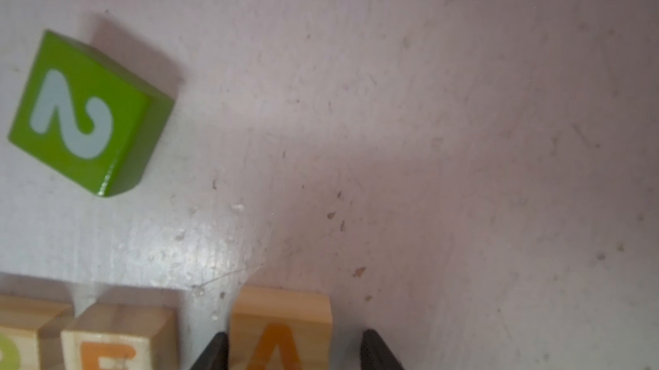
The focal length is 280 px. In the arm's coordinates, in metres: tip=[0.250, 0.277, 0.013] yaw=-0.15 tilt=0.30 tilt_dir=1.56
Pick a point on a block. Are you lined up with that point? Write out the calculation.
Block: at (279, 364)
Going straight down, the gripper lands at: (302, 347)
Error right in the image: about -0.006 m
Error up in the image: about 0.005 m, ignoring height (the point only appears below the landing spot because of the viewpoint)
Image right, in the arm's axes = (cos(yaw), sin(yaw)) = (cos(-0.15), sin(-0.15)) = (0.989, -0.149)
Image up, in the arm's axes = (-sin(yaw), cos(yaw)) = (0.149, 0.989)
Move = error right * image right + error up * image up = -0.006 * (0.989, -0.149) + 0.005 * (0.149, 0.989) = (-0.005, 0.006) m
Target = tip + move = (0.250, 0.277) + (-0.005, 0.006) = (0.245, 0.283) m
Distance to move = sqrt((-0.005)^2 + 0.006^2) = 0.008 m
Lined up (within 0.02 m)? 0.008 < 0.02, so yes
